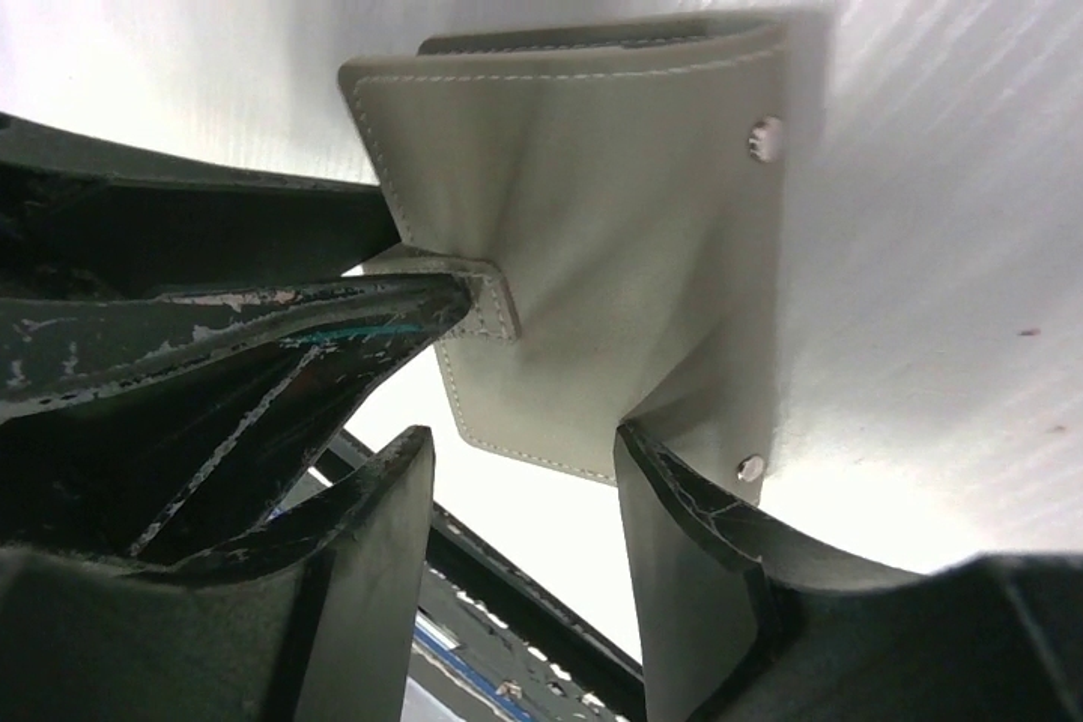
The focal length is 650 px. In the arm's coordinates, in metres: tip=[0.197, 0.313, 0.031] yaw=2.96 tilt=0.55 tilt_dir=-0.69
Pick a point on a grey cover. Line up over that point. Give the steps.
Grey cover: at (558, 139)
Spot straight below the gripper: (549, 404)
Offset right in the image ~ 0.005 m
Offset up in the image ~ 0.067 m
Image right, in the arm's axes = (cos(yaw), sin(yaw)) = (cos(2.96), sin(2.96)) = (-0.984, 0.181)
Image up, in the arm's axes = (-sin(yaw), cos(yaw)) = (-0.181, -0.984)
Move = offset right * image right + offset up * image up = 0.005 * (-0.984, 0.181) + 0.067 * (-0.181, -0.984) = (-0.017, -0.065) m
Goal = tip + move = (0.197, 0.313) + (-0.017, -0.065) = (0.180, 0.248) m
Distance to move = sqrt((-0.017)**2 + (-0.065)**2) = 0.067 m
Lined up already (within 0.02 m)? 0.067 >= 0.02, so no
